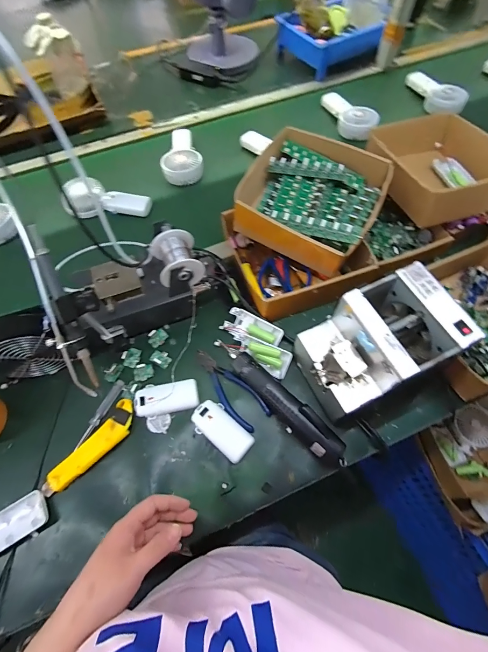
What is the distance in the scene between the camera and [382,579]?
95.1 centimetres

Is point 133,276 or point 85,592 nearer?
point 85,592

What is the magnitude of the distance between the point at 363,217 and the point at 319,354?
0.242 m

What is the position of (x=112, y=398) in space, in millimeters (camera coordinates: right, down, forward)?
(-200, 109, 500)

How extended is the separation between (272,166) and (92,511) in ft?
1.953

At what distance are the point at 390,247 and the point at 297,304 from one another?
19.4 cm

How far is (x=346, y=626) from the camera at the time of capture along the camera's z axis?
25.4 centimetres

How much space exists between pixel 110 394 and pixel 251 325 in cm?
24.5

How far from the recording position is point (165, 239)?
492 mm

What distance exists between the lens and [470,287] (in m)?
0.569

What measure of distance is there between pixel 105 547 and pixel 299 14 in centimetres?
124.7

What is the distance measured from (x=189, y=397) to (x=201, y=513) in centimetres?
15.5

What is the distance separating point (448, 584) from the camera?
0.824 meters

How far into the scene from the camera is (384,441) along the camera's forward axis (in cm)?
48.2

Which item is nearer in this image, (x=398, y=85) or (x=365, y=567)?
(x=398, y=85)

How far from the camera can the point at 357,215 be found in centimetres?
53.0

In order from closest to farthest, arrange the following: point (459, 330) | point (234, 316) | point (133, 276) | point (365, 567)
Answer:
point (459, 330)
point (133, 276)
point (234, 316)
point (365, 567)

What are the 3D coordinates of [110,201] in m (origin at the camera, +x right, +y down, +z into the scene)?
(-0.282, -0.262, 0.681)

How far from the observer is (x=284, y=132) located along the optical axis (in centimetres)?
58.6

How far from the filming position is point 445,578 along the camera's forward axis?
2.730ft

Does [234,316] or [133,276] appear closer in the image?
[133,276]

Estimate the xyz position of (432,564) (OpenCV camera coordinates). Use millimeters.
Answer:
(485, 614, 869)

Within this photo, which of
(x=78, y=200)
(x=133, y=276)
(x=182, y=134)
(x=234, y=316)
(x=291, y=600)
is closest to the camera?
(x=291, y=600)
